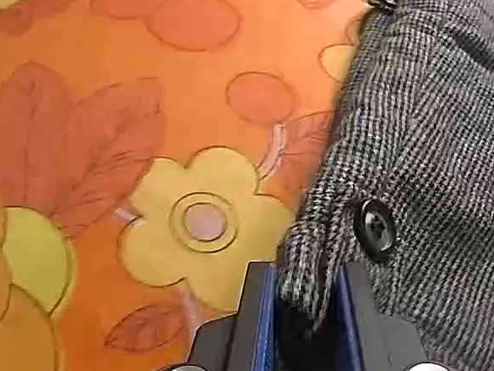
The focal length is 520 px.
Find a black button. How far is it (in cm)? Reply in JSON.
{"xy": [376, 229], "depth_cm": 14.9}
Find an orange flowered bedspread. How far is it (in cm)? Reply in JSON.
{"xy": [24, 149], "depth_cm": 19.5}
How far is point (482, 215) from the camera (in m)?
0.176
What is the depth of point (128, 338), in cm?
15.7
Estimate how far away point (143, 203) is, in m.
0.192
